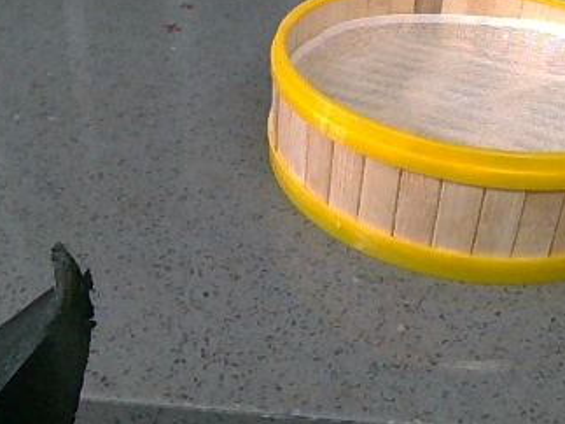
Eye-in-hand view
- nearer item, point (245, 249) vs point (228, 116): point (245, 249)
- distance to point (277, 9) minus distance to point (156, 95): 12.3 cm
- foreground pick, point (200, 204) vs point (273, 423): point (273, 423)
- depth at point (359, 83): 40.0 cm
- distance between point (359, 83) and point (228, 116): 8.3 cm
